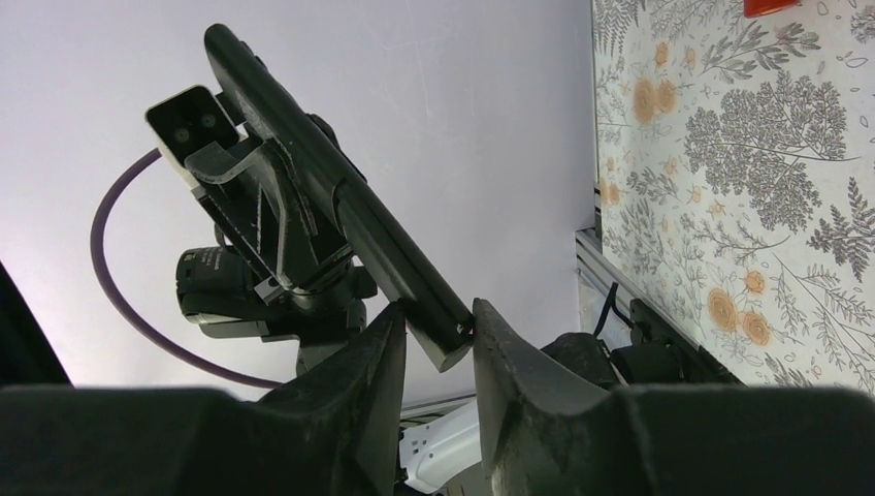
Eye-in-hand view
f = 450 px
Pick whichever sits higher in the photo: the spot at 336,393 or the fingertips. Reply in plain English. In the photo, the fingertips appear higher than the spot at 336,393.
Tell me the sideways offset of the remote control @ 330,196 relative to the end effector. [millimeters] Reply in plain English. It comes to 36 millimetres left.
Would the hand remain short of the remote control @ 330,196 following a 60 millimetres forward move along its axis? no
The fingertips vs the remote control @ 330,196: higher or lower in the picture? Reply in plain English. The fingertips are lower in the picture.
